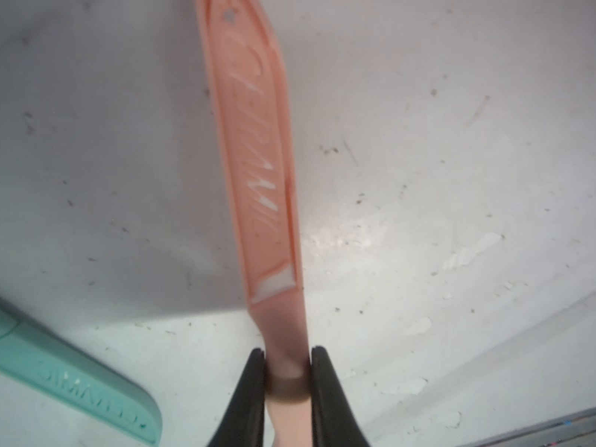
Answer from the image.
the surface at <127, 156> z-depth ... 81 millimetres.
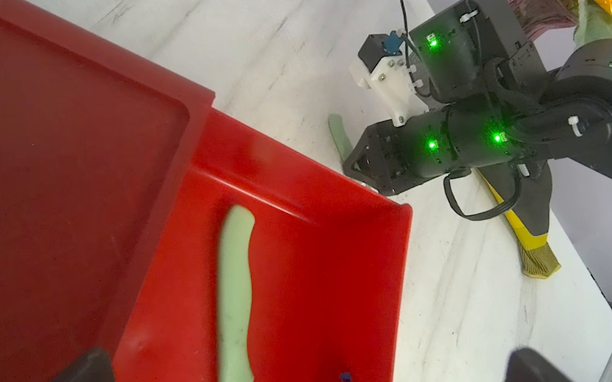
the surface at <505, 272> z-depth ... 543 millimetres.
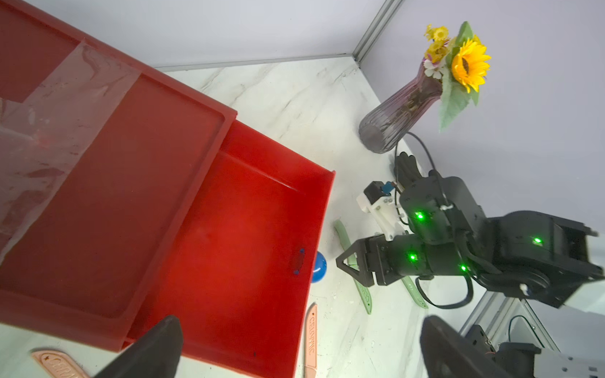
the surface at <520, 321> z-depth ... 596 millimetres.
